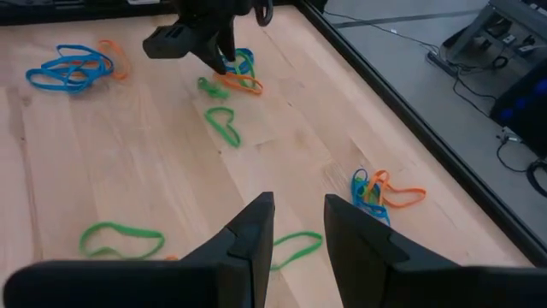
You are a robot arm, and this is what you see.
Question: Camera distance of the surface at (173, 231)? I need it in mm. Roughly is fine.
Answer: 277mm

Question: I'd like the distance from the camera to the surface at (436, 109). I need it in mm. Roughly is fine.
Answer: 2032mm

Question: the depth at the surface at (476, 175)? I need it in mm. Roughly is fine.
Answer: 395mm

Question: Need depth of the surface at (469, 109) from the camera. I need it in mm. Roughly is fine.
Answer: 2111mm

